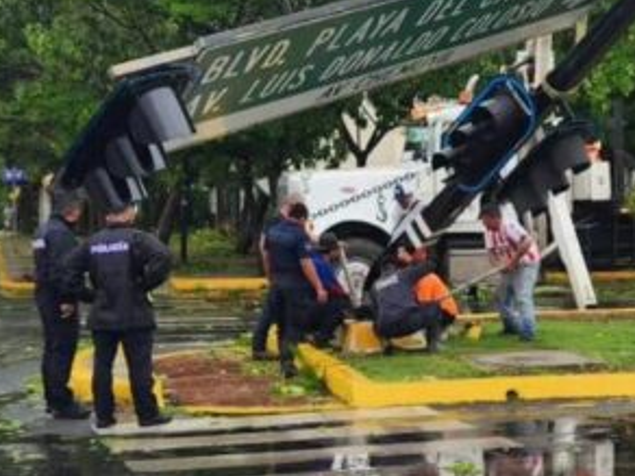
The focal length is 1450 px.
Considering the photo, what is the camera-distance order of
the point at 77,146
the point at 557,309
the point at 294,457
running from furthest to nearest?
1. the point at 557,309
2. the point at 77,146
3. the point at 294,457

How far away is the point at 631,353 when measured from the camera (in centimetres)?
1334

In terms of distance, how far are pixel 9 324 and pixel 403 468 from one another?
11.4 m

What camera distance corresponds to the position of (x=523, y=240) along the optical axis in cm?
1385

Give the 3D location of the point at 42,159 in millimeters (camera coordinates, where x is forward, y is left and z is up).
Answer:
(32551, 5958, 1715)

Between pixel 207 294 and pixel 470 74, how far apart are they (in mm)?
6046

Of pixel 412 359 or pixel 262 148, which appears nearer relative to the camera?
pixel 412 359

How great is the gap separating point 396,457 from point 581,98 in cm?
1804

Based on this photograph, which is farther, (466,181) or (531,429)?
(466,181)

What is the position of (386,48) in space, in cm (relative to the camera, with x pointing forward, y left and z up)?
(1105, -52, 144)

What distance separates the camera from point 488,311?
18.8 m

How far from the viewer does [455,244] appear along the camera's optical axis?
18984mm

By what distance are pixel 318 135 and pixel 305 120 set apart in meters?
1.02

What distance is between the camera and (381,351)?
13.6 meters

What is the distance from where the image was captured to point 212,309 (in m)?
21.5

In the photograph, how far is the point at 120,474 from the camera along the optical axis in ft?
28.7

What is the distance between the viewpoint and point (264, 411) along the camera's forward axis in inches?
441

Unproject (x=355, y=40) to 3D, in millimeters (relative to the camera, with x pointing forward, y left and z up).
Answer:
(10708, -281, 1459)

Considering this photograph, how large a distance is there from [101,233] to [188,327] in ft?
26.6

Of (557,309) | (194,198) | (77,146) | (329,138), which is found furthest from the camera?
(194,198)

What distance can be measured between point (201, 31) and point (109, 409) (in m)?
16.6

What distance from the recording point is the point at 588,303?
17513 millimetres

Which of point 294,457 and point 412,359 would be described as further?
point 412,359
